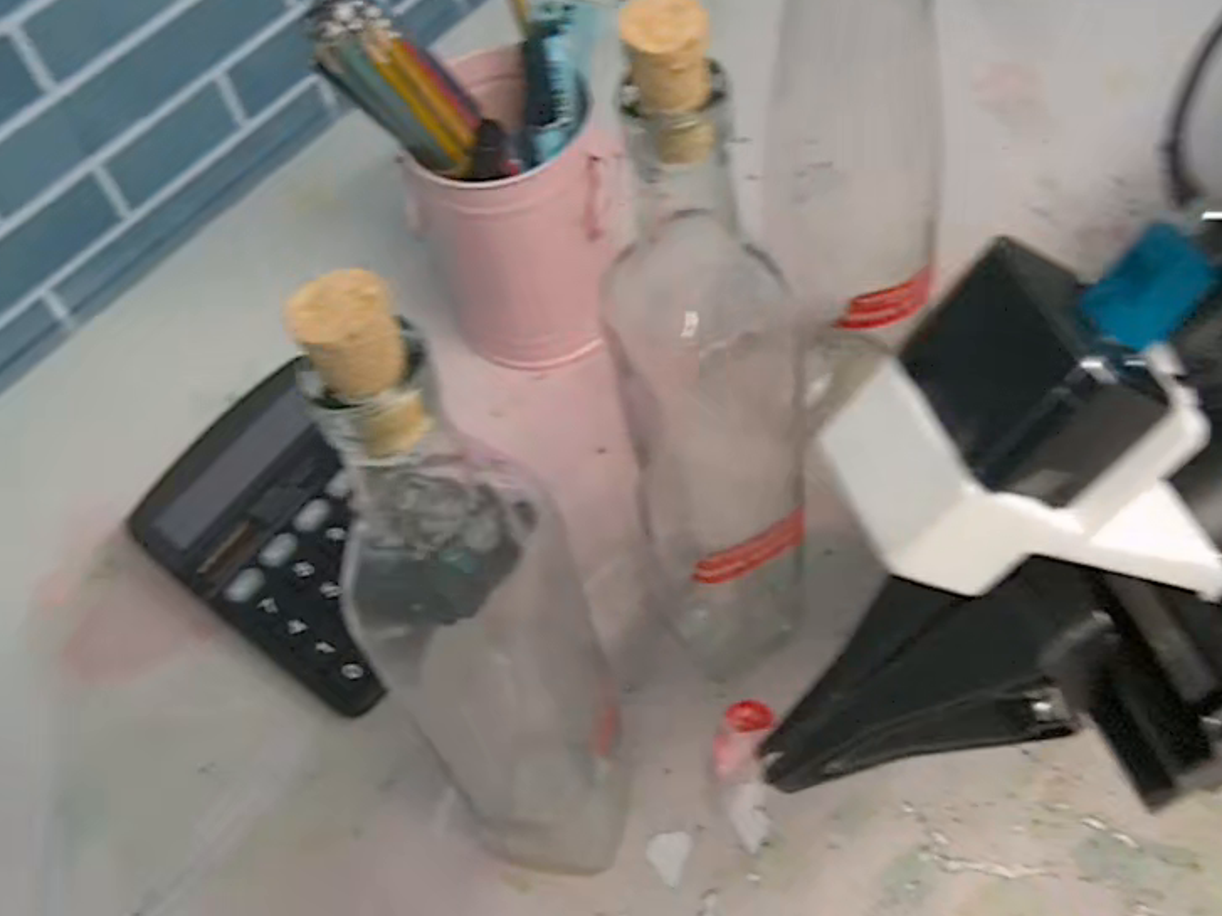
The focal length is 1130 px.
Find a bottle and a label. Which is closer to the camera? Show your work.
Bottle: pixel (463, 587), depth ≈ 30.4 cm
Label: pixel (777, 538), depth ≈ 43.5 cm
Compare the depths: 30.4 < 43.5
Answer: bottle
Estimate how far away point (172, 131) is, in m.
0.672
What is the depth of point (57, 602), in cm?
54.2
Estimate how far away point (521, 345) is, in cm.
58.8
